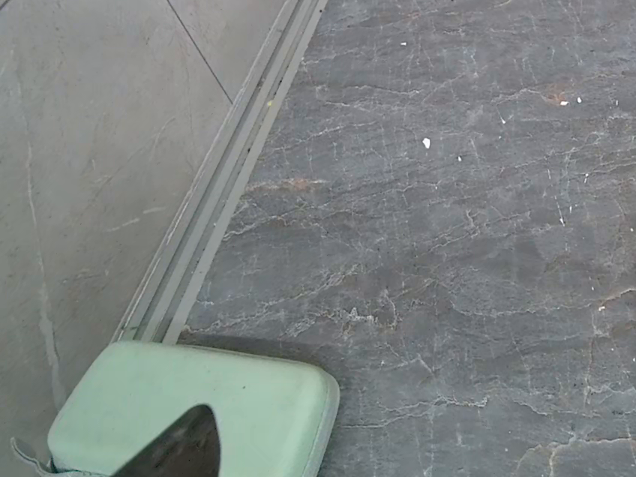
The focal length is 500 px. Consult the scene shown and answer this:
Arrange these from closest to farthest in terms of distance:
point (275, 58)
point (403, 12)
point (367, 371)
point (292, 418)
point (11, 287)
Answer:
point (292, 418), point (367, 371), point (11, 287), point (403, 12), point (275, 58)

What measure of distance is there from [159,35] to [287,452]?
0.337 metres

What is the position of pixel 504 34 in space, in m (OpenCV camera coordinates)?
(0.182, -0.189, 0.455)

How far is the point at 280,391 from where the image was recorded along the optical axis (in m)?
0.337

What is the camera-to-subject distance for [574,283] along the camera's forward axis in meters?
0.341

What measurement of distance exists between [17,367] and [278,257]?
17.8 cm

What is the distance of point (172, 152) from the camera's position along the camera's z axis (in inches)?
20.30

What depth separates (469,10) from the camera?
18.93 inches

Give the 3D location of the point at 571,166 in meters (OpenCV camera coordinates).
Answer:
(0.206, -0.053, 0.377)

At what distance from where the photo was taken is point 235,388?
34.9cm

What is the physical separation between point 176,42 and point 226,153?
0.105 metres

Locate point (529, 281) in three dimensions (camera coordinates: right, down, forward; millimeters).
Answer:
(155, 31, 353)

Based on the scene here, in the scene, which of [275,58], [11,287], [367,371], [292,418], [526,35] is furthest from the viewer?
[275,58]

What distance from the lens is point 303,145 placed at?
468mm

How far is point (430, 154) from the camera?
1.393ft

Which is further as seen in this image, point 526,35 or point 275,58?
point 275,58

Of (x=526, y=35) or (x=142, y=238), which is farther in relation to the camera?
(x=142, y=238)

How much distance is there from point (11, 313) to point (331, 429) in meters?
0.228

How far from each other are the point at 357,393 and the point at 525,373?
0.114 metres

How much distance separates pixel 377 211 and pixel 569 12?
10.92 inches

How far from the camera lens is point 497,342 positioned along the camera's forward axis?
346 mm

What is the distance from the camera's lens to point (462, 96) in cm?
44.0

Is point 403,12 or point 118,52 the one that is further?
point 403,12
